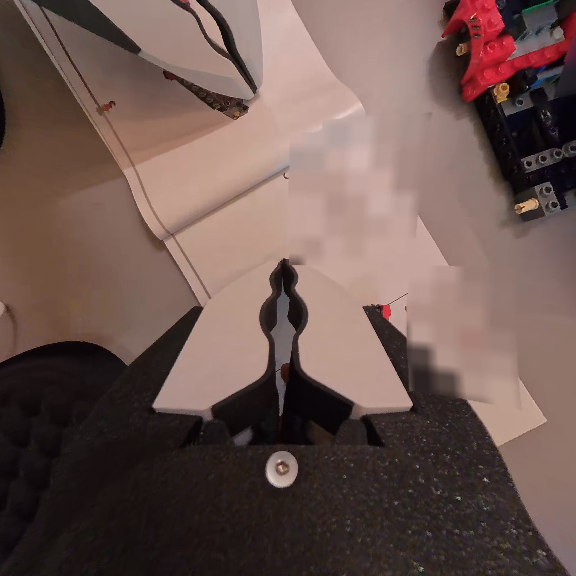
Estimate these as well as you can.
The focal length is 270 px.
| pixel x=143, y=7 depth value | 9.9 cm |
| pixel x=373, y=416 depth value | 6.3 cm |
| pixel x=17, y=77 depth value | 14.7 cm |
